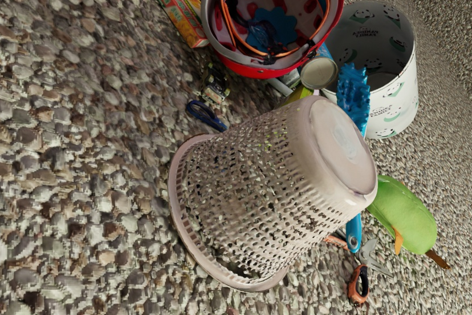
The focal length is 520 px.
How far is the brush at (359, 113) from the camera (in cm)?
90.1
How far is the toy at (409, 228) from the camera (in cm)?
107.0
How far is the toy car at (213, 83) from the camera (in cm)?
83.5
